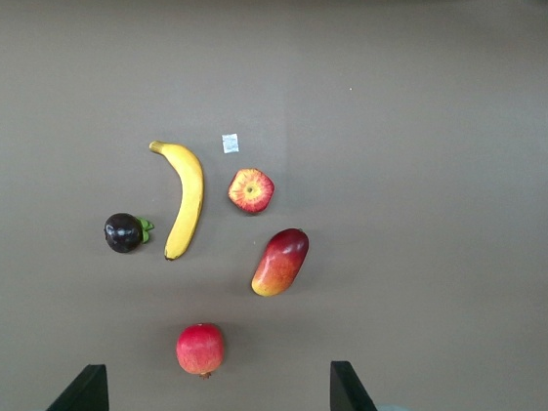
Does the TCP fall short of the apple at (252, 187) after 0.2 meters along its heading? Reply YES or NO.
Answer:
YES
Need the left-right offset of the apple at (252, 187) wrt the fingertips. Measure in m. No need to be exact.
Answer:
0.02 meters right
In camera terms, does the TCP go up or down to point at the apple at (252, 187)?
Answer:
Up
